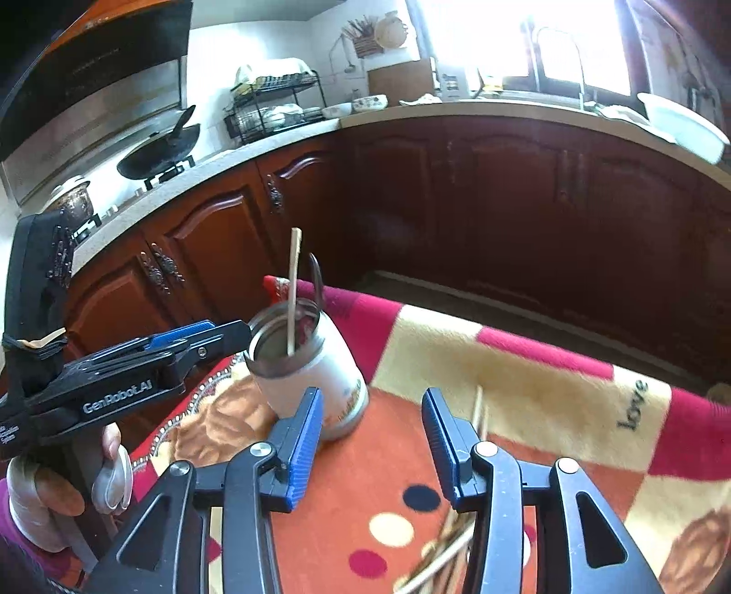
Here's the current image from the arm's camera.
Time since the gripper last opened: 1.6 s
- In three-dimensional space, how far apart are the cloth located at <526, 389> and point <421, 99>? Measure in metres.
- 1.041 m
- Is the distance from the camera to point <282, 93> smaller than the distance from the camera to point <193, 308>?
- no
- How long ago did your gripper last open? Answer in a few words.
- 1.6 seconds ago
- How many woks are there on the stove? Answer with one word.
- One
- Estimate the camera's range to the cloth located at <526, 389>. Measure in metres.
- 0.241 m
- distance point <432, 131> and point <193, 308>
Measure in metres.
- 0.887 m
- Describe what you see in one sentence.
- In a kitchen with dark reddish-brown cabinets, a gripper with blue-lined jaws is over a colourful patterned cloth holding a white container and some thin sticks, while a gloved hand is near another gripper on the left.
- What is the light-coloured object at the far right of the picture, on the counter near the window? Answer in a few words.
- A pale plastic basin
